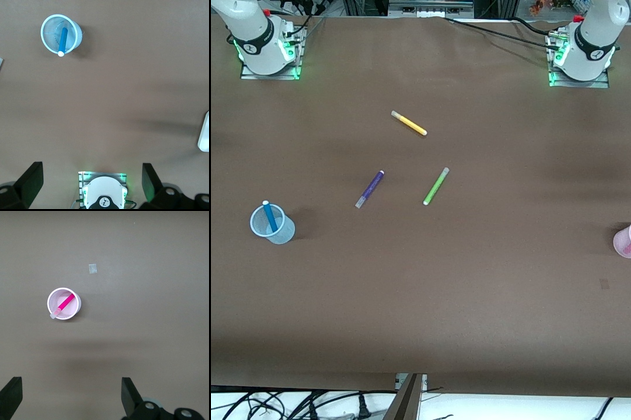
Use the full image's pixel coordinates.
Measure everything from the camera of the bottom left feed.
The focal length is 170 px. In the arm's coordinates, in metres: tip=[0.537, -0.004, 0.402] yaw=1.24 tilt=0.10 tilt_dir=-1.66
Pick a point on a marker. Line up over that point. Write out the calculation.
Marker: at (66, 303)
Spot straight below the gripper: (91, 322)
Error right in the picture ≈ -0.074 m
Error up in the picture ≈ 0.065 m
Picture right, in the arm's axes = (cos(yaw), sin(yaw)) = (cos(1.24), sin(1.24)) = (0.325, 0.946)
Picture up, in the arm's axes = (-sin(yaw), cos(yaw)) = (-0.946, 0.325)
Move = error right * picture right + error up * picture up = -0.074 * (0.325, 0.946) + 0.065 * (-0.946, 0.325) = (-0.086, -0.049) m
Goal = tip + move = (0.537, -0.004) + (-0.086, -0.049) = (0.451, -0.053) m
Length of the move = sqrt((-0.086)^2 + (-0.049)^2) = 0.099 m
Lined up before moving (within 0.02 m)? 0.099 >= 0.02, so no
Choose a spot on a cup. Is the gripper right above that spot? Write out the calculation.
Cup: at (57, 299)
Spot straight below the gripper: (91, 322)
Error right in the picture ≈ -0.104 m
Error up in the picture ≈ 0.079 m
Picture right, in the arm's axes = (cos(yaw), sin(yaw)) = (cos(1.24), sin(1.24)) = (0.325, 0.946)
Picture up, in the arm's axes = (-sin(yaw), cos(yaw)) = (-0.946, 0.325)
Move = error right * picture right + error up * picture up = -0.104 * (0.325, 0.946) + 0.079 * (-0.946, 0.325) = (-0.109, -0.073) m
Goal = tip + move = (0.537, -0.004) + (-0.109, -0.073) = (0.428, -0.077) m
Length of the move = sqrt((-0.109)^2 + (-0.073)^2) = 0.131 m
Lined up (within 0.02 m)? 0.131 >= 0.02, so no
